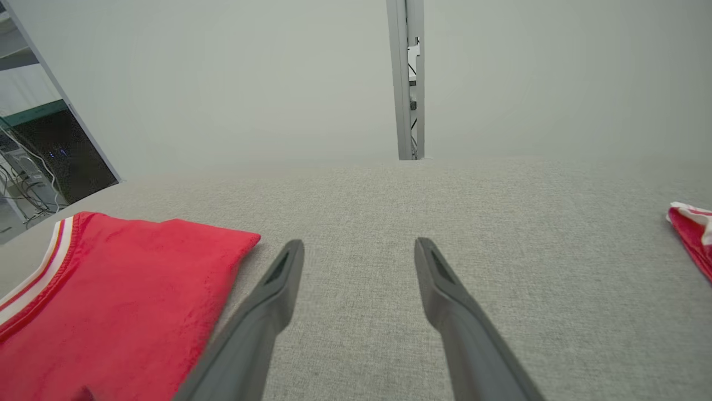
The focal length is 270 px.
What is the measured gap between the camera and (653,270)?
7.31 inches

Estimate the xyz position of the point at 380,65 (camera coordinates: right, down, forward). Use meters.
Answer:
(0.058, -0.339, 0.597)

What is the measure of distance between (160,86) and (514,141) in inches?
35.90

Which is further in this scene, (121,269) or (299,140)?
(299,140)

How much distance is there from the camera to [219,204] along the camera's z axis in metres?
0.374

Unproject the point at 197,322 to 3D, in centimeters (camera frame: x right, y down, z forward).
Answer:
(-10.7, 6.9, 18.6)

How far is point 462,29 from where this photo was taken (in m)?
0.531

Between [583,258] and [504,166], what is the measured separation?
175 millimetres

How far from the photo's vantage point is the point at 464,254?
22.1 cm

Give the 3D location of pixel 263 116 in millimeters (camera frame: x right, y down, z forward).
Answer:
(-235, -273, 716)

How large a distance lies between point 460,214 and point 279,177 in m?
0.274

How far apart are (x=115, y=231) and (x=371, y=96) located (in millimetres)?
551

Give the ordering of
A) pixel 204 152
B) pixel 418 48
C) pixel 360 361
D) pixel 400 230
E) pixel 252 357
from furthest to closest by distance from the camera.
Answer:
pixel 204 152 → pixel 418 48 → pixel 400 230 → pixel 360 361 → pixel 252 357

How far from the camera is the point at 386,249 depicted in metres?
0.239

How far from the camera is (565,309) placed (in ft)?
0.563

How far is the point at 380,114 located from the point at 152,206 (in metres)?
0.499

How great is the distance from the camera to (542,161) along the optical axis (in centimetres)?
35.7

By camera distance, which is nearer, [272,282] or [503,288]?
[272,282]

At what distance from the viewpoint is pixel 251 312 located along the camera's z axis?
0.074 m

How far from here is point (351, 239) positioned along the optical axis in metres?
0.256

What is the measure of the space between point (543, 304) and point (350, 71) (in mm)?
602

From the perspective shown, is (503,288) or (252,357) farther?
(503,288)

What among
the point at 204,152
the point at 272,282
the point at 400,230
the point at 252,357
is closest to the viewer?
the point at 252,357
